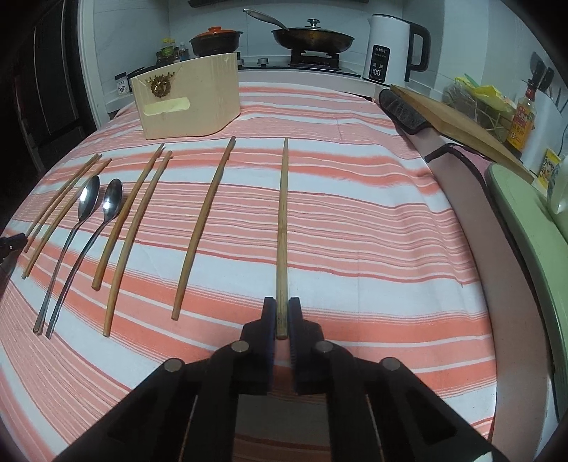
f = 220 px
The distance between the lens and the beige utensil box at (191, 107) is 24.6 cm.
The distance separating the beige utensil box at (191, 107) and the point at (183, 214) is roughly 18.8 cm.
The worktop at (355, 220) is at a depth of 16.9 cm.
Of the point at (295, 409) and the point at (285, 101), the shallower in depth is the point at (295, 409).
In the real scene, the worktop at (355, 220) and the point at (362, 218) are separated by 0.7 cm, point to point.
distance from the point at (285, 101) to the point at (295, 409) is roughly 49.8 cm
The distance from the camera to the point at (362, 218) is 17.0 cm.
